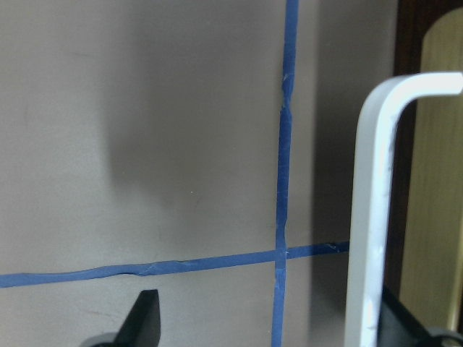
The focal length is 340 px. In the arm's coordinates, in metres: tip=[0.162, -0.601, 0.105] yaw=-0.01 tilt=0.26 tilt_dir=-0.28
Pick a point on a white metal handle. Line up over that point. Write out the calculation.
White metal handle: at (371, 217)
Spot straight below the gripper: (214, 222)
Offset right in the image ≈ 0.053 m
Offset up in the image ≈ 0.037 m
Image right, in the arm's axes = (cos(yaw), sin(yaw)) = (cos(-0.01), sin(-0.01)) = (1.000, -0.010)
Image up, in the arm's axes = (-sin(yaw), cos(yaw)) = (0.010, 1.000)
Move = offset right × image right + offset up × image up = 0.053 × (1.000, -0.010) + 0.037 × (0.010, 1.000) = (0.053, 0.036) m
New position = tip + move = (0.162, -0.601) + (0.053, 0.036) = (0.215, -0.565) m
Distance to move = √(0.053² + 0.036²) = 0.064 m
Already lined up (within 0.02 m)? 0.064 ≥ 0.02, so no
